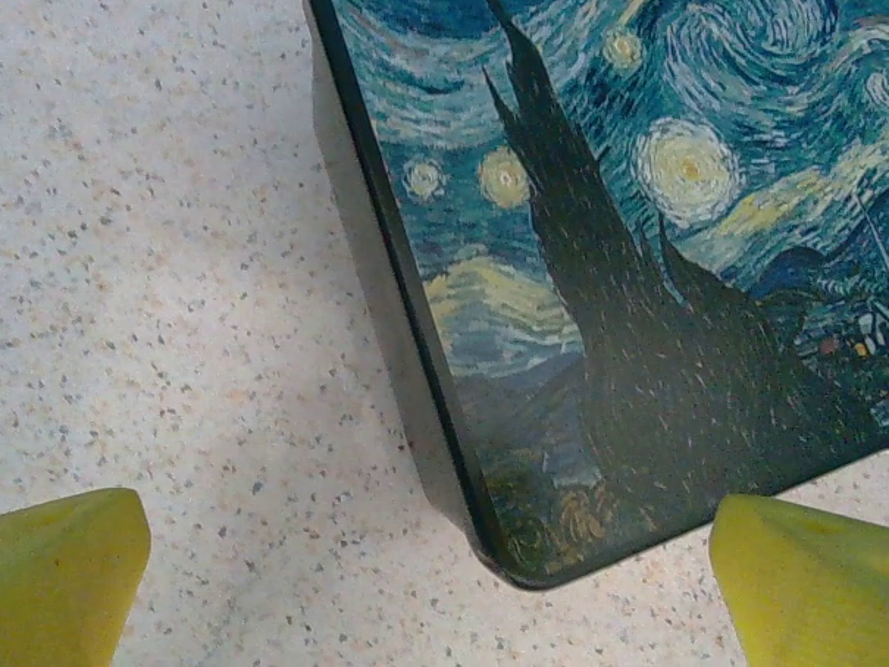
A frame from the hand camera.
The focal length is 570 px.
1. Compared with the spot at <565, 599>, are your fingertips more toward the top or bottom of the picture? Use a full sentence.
The fingertips are nearer the top of the picture than the spot at <565, 599>.
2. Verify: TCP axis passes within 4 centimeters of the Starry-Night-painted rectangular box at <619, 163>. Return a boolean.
False
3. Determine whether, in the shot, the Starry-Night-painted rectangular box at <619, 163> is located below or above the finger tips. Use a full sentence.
In the shot, the Starry-Night-painted rectangular box at <619, 163> is above the finger tips.
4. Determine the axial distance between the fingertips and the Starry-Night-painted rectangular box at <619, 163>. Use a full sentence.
Along where the gripper points, the separation between its tips and the Starry-Night-painted rectangular box at <619, 163> is 0.089 meters.
